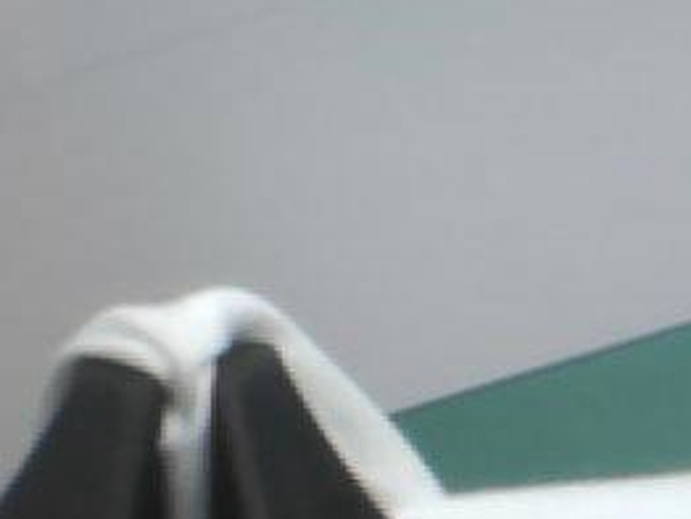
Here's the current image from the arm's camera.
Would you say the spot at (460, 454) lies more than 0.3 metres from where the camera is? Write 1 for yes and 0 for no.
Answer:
1
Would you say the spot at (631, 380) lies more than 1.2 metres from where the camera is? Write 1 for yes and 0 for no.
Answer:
0
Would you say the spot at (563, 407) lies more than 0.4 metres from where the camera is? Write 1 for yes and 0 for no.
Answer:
1
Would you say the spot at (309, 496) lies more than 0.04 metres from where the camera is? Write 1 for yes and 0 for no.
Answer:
1
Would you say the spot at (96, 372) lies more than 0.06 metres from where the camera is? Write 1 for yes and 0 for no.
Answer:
1
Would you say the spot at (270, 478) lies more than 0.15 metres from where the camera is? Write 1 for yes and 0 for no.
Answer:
0
